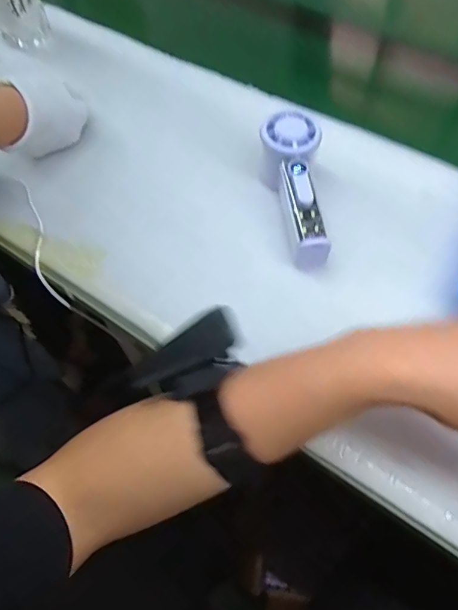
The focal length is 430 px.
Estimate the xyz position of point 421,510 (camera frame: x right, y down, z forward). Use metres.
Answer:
(0.135, 0.145, 0.290)

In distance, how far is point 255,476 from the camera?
771 millimetres

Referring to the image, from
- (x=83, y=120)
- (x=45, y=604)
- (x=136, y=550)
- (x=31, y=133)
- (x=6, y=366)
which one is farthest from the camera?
(x=136, y=550)

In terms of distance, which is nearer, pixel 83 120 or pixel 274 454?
pixel 274 454

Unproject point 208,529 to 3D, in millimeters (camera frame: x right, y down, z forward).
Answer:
(-35, 393, 744)

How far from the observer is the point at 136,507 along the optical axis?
0.272 meters

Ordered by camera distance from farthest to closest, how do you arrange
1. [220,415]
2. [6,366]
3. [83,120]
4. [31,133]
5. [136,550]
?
1. [136,550]
2. [6,366]
3. [83,120]
4. [31,133]
5. [220,415]

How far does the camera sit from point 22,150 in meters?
0.455

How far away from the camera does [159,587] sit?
0.705 metres

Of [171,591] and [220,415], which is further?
[171,591]

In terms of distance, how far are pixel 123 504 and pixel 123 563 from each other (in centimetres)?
53.3

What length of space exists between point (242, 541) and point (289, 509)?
0.101 metres

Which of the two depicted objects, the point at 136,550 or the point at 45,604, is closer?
the point at 45,604

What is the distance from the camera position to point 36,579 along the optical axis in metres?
0.648

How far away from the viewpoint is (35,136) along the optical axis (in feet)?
1.474

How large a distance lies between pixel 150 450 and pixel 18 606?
56.9cm

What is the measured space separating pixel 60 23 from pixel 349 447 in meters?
0.646

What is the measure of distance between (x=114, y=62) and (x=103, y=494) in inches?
21.15

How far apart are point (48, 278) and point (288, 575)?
2.341ft

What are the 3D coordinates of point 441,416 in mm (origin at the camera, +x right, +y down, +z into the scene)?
(117, 62, 227)

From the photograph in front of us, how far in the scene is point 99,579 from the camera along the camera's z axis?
0.679 m

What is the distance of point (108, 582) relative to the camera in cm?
68.4

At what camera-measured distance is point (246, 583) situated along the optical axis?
0.734 m
